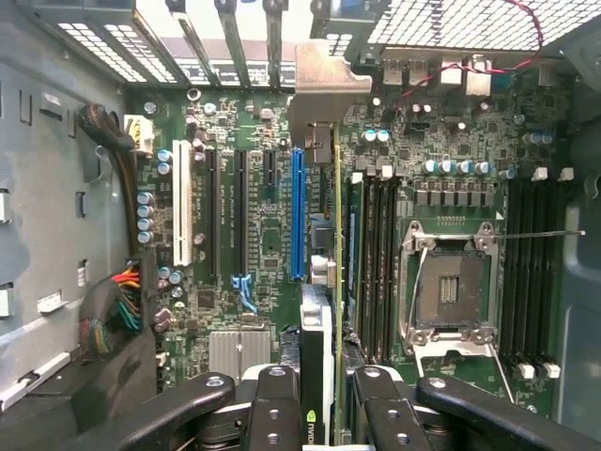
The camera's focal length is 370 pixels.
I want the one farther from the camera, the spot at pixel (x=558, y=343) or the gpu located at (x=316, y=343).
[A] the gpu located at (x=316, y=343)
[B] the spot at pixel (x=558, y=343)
[B] the spot at pixel (x=558, y=343)
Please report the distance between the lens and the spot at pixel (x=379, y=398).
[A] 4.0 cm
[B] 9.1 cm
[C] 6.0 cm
[B] 9.1 cm
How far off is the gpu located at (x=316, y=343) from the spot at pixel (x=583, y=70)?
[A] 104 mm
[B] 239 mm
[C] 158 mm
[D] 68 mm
[B] 239 mm
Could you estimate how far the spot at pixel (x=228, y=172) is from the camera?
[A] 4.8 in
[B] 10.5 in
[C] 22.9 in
[B] 10.5 in
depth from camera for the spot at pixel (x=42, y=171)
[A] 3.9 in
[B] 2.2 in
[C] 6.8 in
[C] 6.8 in
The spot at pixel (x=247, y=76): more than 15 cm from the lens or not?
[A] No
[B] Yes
[B] Yes
